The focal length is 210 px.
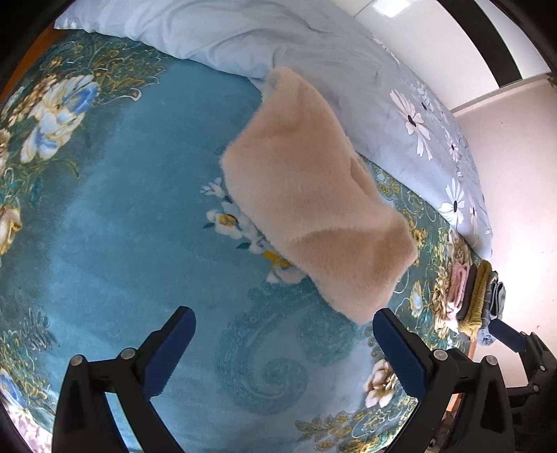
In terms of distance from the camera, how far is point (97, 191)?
0.471ft

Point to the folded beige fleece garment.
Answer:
(313,194)

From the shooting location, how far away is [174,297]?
0.516 ft

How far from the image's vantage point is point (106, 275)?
0.449 ft

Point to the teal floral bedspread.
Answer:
(115, 216)

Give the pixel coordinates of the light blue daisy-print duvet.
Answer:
(279, 39)
